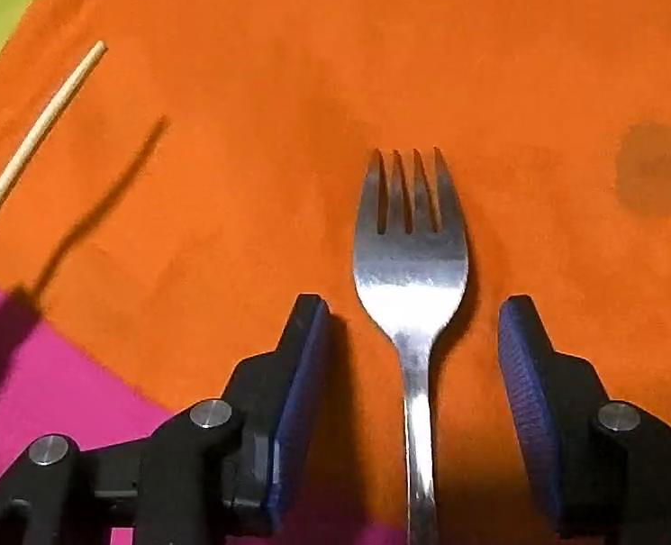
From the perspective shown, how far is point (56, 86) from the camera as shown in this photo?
0.202 metres

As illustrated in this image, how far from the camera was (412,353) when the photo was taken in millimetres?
119

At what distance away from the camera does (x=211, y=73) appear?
0.184m

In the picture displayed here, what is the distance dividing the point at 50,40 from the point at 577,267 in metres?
0.238

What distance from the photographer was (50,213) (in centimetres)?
17.2

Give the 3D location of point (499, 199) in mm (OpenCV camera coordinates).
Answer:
(43, -18, 139)

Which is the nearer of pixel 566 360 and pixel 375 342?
pixel 566 360

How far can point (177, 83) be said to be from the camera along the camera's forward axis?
0.185 metres

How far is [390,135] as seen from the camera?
157 mm

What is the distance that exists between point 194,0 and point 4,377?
0.163 m

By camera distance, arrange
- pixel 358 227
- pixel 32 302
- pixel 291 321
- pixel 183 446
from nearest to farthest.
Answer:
1. pixel 183 446
2. pixel 291 321
3. pixel 358 227
4. pixel 32 302

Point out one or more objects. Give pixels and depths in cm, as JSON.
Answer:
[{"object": "bright striped cloth", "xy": [503, 34], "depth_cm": 16.2}, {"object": "shiny silver metal fork", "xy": [412, 277], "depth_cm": 12.6}]

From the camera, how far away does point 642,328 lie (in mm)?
114

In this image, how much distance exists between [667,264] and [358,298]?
7.7 centimetres

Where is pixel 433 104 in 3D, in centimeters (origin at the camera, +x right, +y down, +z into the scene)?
(2.9, -5.0, 15.9)

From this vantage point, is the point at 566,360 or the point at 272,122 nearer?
the point at 566,360

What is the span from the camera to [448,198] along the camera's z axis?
136 millimetres
